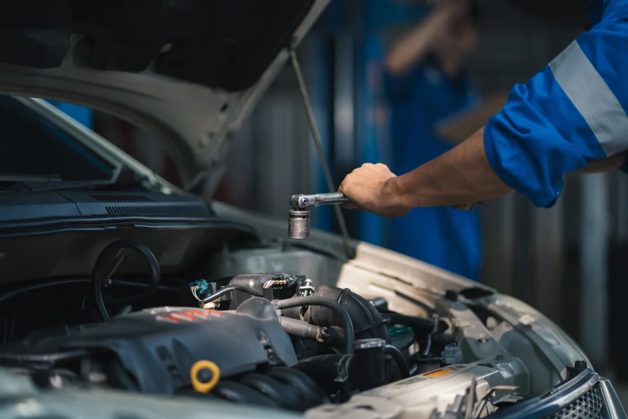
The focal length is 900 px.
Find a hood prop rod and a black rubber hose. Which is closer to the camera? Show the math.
Hood prop rod: pixel (320, 149), depth ≈ 241.1 cm
Black rubber hose: pixel (100, 273), depth ≈ 188.8 cm
Depths: 188.8 < 241.1
Closer to the camera: black rubber hose
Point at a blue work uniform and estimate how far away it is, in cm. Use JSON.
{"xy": [422, 148], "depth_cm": 368.5}
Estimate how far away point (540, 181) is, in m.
1.717
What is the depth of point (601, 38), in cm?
171.7
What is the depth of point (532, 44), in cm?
472.5
